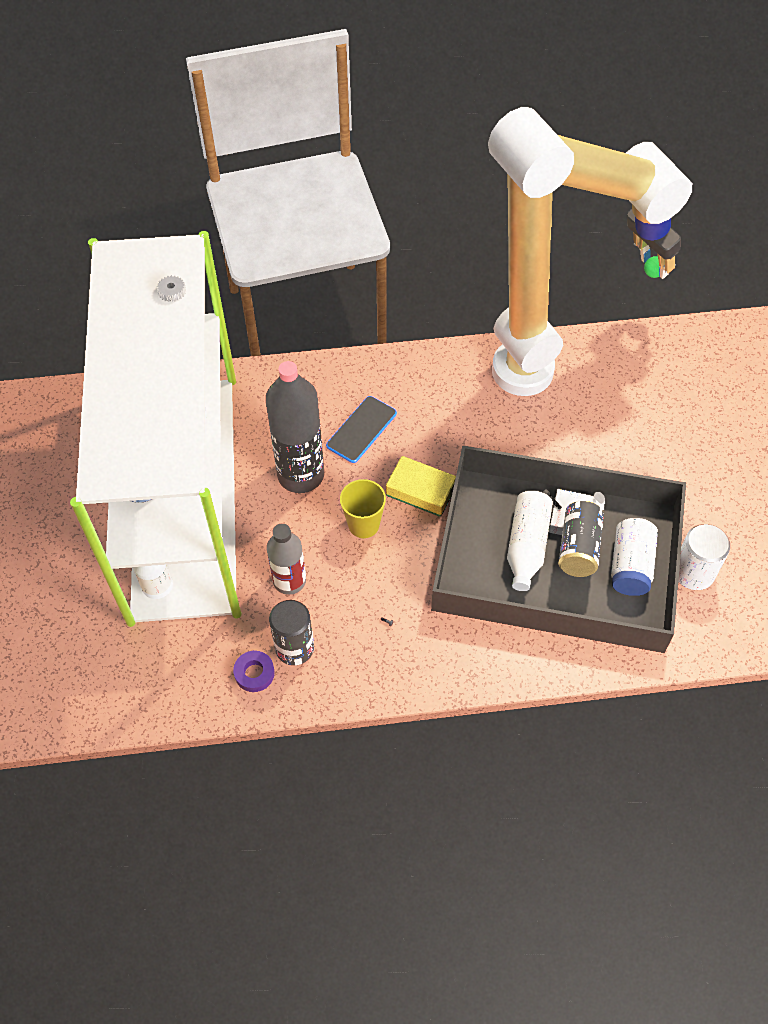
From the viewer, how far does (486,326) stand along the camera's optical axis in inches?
137.82

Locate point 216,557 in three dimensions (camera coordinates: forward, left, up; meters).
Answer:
(1.774, 0.263, -0.071)

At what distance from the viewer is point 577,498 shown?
2029 millimetres

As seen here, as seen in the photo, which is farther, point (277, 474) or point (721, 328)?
point (721, 328)

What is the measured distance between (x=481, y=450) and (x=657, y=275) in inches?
19.58

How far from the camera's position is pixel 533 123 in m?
1.682

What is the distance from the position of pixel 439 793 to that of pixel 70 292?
1.968m

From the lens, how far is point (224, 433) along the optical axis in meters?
2.133

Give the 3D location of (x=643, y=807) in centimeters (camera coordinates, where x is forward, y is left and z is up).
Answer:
(272.4, -62.5, -71.2)

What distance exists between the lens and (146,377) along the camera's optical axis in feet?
5.621

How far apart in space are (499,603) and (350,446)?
1.462 feet

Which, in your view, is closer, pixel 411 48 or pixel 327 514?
pixel 327 514

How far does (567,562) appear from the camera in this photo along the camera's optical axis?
1901 millimetres

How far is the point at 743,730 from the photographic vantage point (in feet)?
9.262

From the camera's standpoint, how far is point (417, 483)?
6.688 feet

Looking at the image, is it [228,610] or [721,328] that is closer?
[228,610]

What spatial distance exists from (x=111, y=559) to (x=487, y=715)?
53.09 inches
